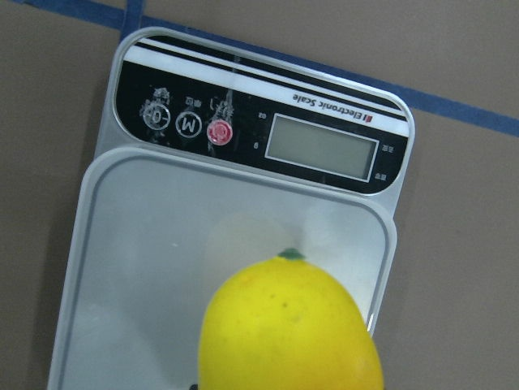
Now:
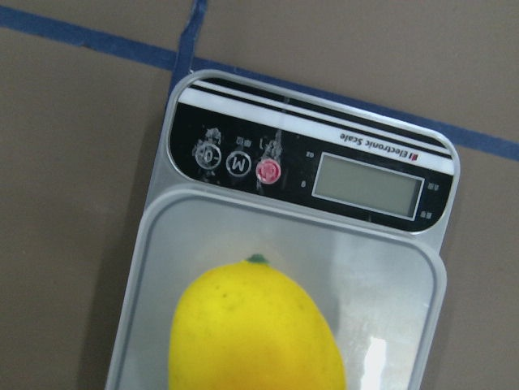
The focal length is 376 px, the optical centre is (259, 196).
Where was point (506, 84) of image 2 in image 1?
[464, 46]
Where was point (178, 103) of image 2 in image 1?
[123, 61]
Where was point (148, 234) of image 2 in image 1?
[93, 194]
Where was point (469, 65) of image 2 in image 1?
[427, 26]
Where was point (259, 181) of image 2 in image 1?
[210, 142]
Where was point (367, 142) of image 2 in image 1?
[321, 103]
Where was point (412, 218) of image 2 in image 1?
[366, 180]
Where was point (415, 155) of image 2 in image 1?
[369, 117]
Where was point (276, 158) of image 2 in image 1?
[227, 119]
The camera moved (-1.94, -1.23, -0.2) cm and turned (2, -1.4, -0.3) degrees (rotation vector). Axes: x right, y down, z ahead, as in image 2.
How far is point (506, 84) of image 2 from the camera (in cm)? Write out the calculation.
Match in image 1: (464, 46)
Lens distortion: small
Without the rotation = (464, 46) rotated by (-2, 1.4, 0.3) degrees = (474, 60)
Disparity in x = 474 - 506 = -32 px
Pixels from centre = 474 - 259 = 215 px
Depth = (focal length * move right - pixels from centre * move ahead) / disparity = (376 * (-1.94) - 215 * (-0.2)) / (-32) = (-729.44 - (-43)) / (-32) = -686.44 / (-32) = 21.5 cm
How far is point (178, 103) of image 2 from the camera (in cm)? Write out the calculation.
Match in image 1: (123, 61)
Lens distortion: small
Without the rotation = (123, 61) rotated by (-2, 1.4, 0.3) degrees = (135, 76)
Disparity in x = 135 - 178 = -43 px
Pixels from centre = 135 - 259 = -124 px
Depth = (focal length * move right - pixels from centre * move ahead) / disparity = (376 * (-1.94) - (-124) * (-0.2)) / (-43) = (-729.44 - 24.8) / (-43) = -754.24 / (-43) = 17.5 cm
